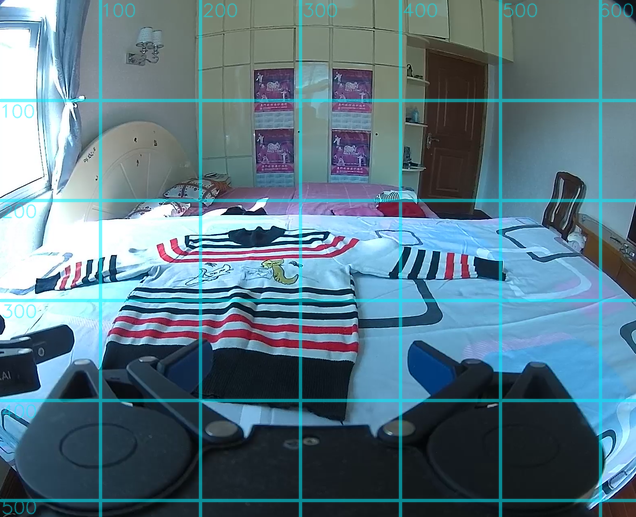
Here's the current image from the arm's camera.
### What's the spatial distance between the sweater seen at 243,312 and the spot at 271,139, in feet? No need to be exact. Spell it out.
Nine feet.

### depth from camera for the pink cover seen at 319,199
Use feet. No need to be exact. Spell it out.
Six feet.

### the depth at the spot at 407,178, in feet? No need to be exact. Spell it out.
Eleven feet.

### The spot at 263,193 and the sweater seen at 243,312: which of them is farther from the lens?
The spot at 263,193.

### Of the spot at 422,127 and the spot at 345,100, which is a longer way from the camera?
The spot at 422,127.

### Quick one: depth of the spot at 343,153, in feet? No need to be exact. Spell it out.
Nine feet.

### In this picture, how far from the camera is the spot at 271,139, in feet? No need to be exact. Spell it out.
Nine feet.

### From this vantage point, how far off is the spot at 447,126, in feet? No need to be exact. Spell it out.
Ten feet.

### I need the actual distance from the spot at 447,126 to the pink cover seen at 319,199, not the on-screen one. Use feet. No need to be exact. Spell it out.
Seven feet.

